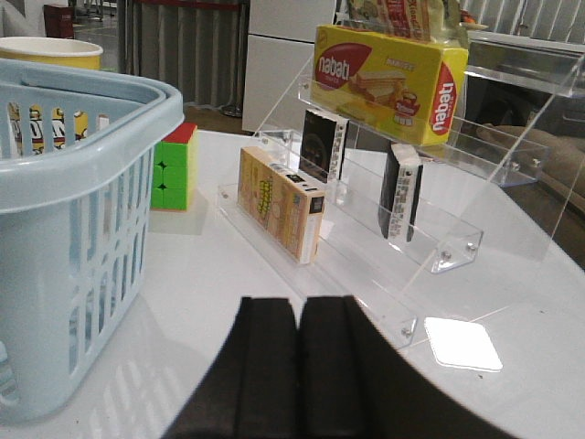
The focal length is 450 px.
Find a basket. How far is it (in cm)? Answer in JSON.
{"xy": [73, 184], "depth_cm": 20.5}
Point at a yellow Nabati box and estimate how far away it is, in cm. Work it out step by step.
Position in the image: (388, 77)
Opposite edges: (377, 128), (393, 36)
Size in the image = sqrt((393 - 377)**2 + (128 - 36)**2) = 93 px
Actual size ~ 9.1 cm
Distance from the camera = focal length * actual size / size in the image = 450 * 9.1 / 93 = 44.0 cm
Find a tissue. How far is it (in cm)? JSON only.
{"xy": [322, 144], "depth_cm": 50.1}
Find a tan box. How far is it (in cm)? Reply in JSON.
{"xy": [279, 202], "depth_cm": 49.5}
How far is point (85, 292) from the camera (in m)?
0.279
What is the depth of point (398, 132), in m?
0.455
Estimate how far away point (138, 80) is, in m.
0.372
